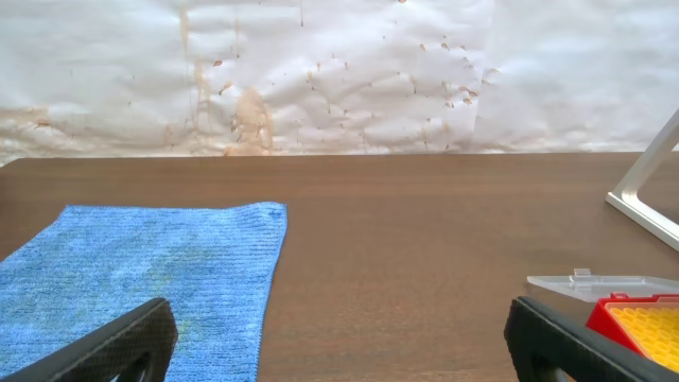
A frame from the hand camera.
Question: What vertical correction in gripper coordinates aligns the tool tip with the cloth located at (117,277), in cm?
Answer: 15.6 centimetres down.

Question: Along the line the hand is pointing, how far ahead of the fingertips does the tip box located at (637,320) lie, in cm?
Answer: 11.2 centimetres.

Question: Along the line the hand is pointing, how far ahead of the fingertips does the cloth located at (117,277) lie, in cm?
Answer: 18.4 centimetres.

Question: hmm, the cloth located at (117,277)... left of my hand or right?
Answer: Left.

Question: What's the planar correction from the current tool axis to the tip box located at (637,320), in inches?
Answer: 8.0 inches right / 4.3 inches down.

